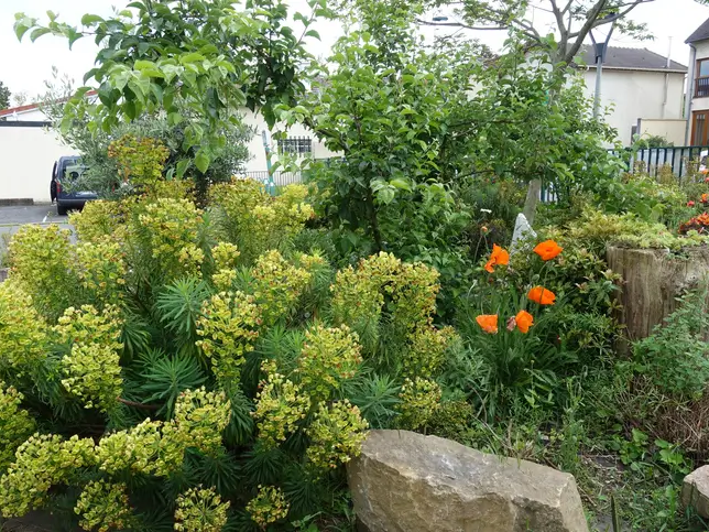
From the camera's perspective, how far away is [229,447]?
2.47 meters

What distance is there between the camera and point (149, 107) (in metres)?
2.58

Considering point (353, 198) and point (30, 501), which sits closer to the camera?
point (30, 501)

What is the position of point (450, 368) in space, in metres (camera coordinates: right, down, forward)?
(0.54, 0.57, 3.16)

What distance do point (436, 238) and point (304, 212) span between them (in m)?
1.26

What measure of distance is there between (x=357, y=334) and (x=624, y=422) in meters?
1.78

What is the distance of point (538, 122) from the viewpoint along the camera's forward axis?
14.3ft

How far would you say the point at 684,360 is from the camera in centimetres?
303

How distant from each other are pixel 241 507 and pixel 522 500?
1.19 metres

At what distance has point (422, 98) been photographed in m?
3.63

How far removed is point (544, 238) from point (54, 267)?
3.08m

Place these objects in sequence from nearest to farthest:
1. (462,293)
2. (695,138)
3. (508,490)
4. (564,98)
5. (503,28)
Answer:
(508,490) < (462,293) < (564,98) < (503,28) < (695,138)

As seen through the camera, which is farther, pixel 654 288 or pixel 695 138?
pixel 695 138

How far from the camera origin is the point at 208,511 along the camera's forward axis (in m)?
2.08

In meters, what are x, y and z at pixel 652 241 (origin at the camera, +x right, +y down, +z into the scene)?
(1.83, -0.15, 3.46)

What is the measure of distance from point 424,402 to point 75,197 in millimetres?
18932

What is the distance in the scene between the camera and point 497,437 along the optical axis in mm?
2724

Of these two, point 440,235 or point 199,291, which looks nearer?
point 199,291

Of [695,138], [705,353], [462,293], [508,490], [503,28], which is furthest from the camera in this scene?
[695,138]

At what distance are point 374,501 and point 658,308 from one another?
2192mm

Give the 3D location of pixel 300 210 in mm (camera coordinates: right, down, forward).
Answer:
(-307, -310, 3177)

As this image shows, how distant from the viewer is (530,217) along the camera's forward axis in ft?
19.9

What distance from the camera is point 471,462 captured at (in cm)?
229
